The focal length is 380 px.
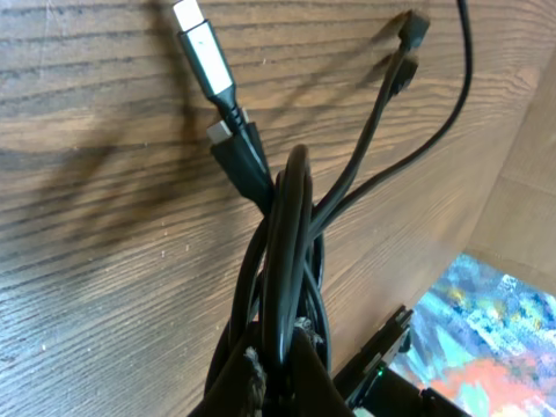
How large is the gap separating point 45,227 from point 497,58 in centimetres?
49.2

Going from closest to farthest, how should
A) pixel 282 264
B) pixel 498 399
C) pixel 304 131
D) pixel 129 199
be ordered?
pixel 282 264 < pixel 129 199 < pixel 304 131 < pixel 498 399

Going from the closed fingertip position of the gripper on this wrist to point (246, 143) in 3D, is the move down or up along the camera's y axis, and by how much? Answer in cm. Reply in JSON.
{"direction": "up", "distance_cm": 5.6}

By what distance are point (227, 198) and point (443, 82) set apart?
0.252m

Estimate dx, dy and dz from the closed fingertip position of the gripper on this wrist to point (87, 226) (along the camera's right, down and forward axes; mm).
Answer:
(-65, -28, 34)

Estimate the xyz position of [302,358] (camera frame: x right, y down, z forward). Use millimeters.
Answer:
(5, 29, 72)

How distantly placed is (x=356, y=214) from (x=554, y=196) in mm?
705

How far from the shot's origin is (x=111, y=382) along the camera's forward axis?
171 mm

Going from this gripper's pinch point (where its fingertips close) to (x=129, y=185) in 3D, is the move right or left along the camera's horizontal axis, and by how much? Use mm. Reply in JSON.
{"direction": "left", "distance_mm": 53}

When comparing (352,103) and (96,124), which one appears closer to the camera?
(96,124)

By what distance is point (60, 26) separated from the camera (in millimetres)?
99

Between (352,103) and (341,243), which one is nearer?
(352,103)

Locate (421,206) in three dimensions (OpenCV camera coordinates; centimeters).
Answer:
(17.1, -0.2, 44.7)

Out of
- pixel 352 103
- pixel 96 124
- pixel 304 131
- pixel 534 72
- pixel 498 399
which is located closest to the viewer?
pixel 96 124

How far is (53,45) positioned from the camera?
10.0 cm

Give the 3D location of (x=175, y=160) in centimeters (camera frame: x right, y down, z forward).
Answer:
(-4.0, -1.9, 14.6)

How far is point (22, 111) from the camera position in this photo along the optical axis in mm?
101

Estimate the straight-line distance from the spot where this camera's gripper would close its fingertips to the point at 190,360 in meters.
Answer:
0.138

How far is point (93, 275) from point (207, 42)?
0.093m

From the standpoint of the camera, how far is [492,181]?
81.3 centimetres

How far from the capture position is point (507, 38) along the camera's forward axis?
0.434 meters

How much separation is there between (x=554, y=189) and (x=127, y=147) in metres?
0.908

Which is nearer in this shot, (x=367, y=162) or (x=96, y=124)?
(x=96, y=124)

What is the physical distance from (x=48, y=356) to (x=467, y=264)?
1.000m

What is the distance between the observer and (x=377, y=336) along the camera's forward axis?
0.547 metres

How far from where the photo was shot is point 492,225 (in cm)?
87.6

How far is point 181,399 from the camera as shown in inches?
8.73
